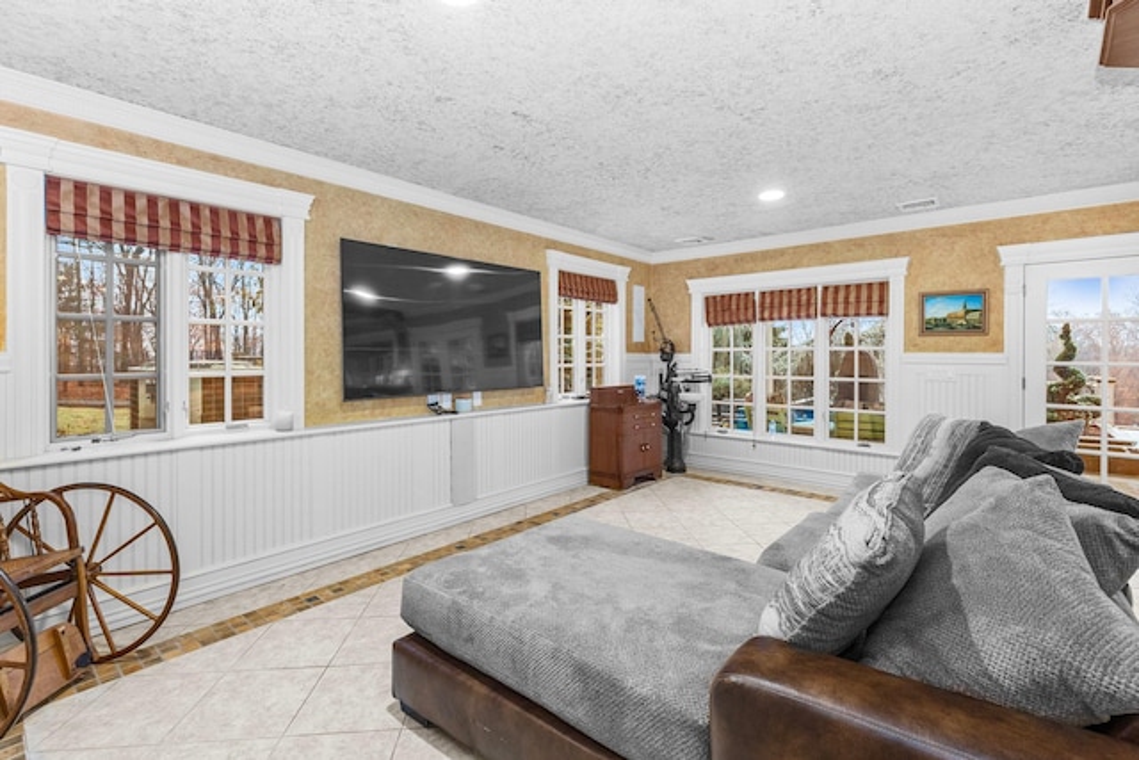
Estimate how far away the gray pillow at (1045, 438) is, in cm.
226.6
